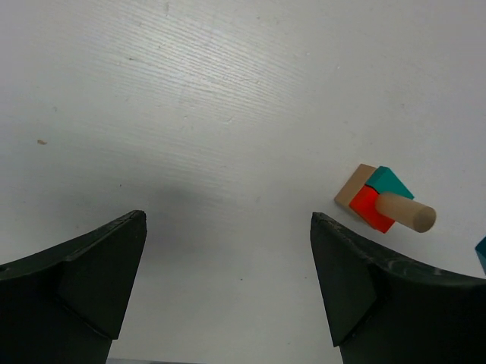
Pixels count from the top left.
If the gripper fingers can only open to 3.6 cm, is the tan wooden cylinder too wide to fit between them? Format: JSON
Answer: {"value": false}
Say right or left: which way should the red block at column 363, row 201 move to be centred horizontally in this photo? Format: JSON
Answer: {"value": "left"}
what move in the camera's directions, left/right, up/down and forward/back, gets the red block at column 363, row 201 to where the teal block at column 383, row 181 is? Measure in cm. Use signs: + is right and up and forward. Format: JSON
Answer: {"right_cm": 1.9, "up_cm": 2.0, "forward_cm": -0.3}
From the tan wooden cylinder at column 418, row 216, in which camera directions and by how much does the teal block at column 383, row 181 lie? Left/right, up/down, forward/back please. Measure in cm. Positive means right and up and forward. Format: JSON
Answer: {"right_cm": -0.9, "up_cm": 3.0, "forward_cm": 4.1}
